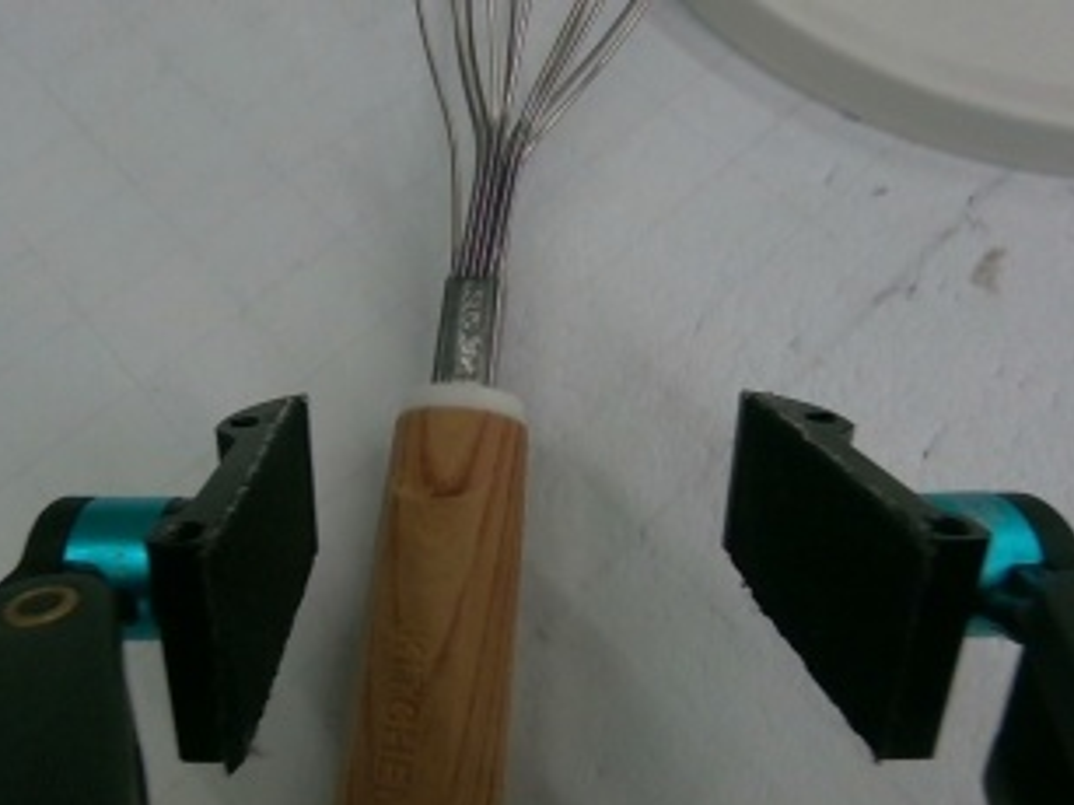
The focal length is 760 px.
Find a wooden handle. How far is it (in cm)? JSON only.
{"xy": [425, 761], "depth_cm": 9.6}
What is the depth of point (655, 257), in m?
0.147
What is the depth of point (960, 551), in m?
0.065
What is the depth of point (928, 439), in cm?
13.3
